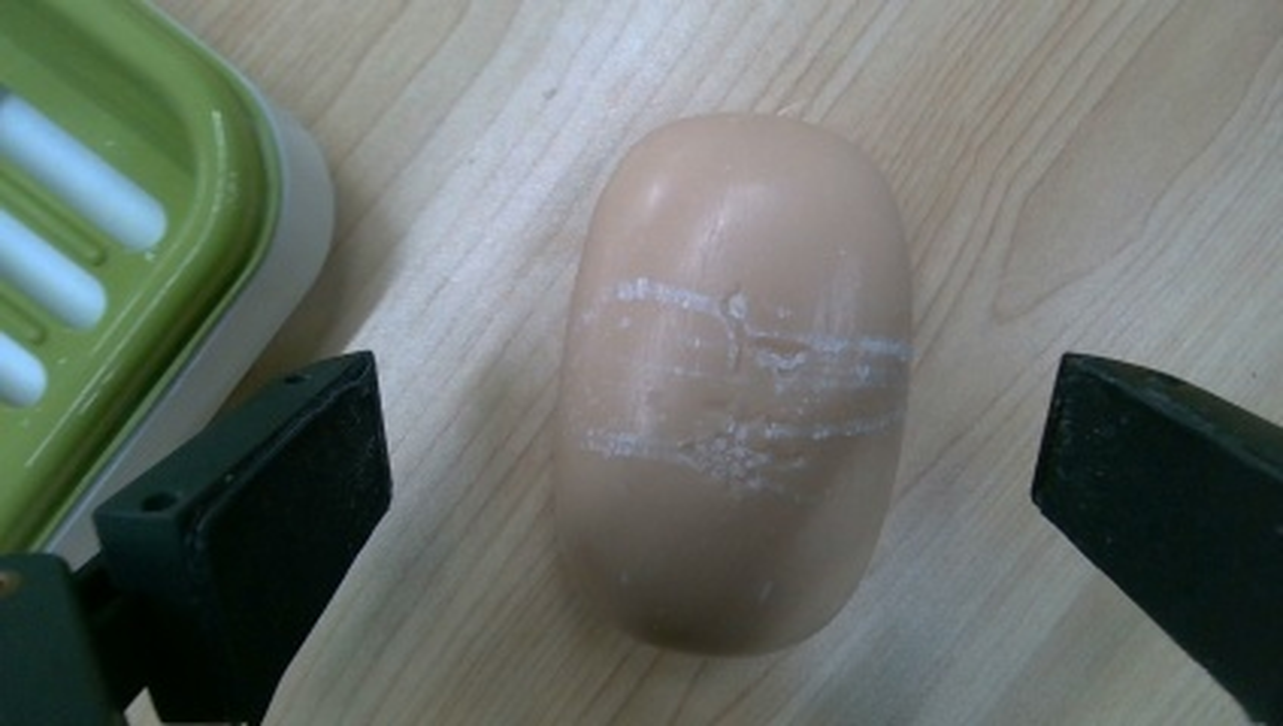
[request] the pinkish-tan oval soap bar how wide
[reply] 5.5 centimeters
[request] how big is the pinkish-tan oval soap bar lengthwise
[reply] 8.9 centimeters
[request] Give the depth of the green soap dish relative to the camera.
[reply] 11.4 centimeters
